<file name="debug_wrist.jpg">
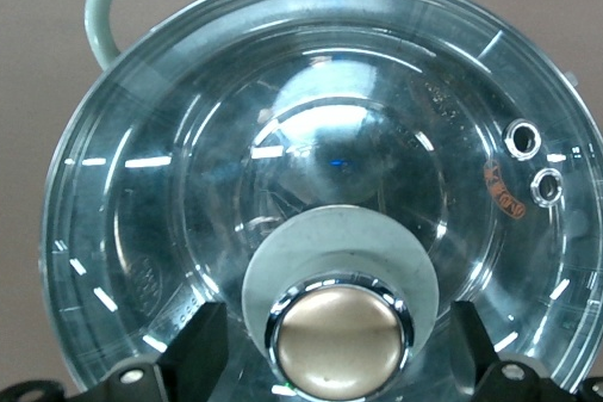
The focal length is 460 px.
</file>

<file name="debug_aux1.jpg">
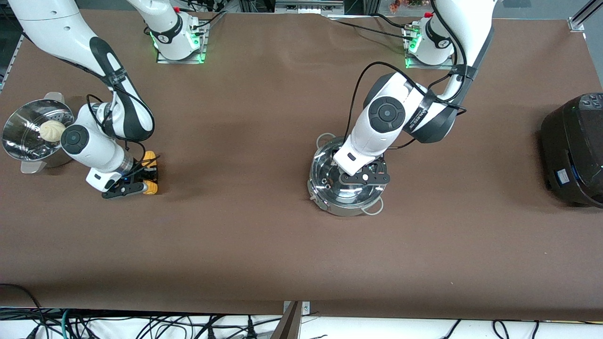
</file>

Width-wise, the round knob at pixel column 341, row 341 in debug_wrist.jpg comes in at 0.038m.
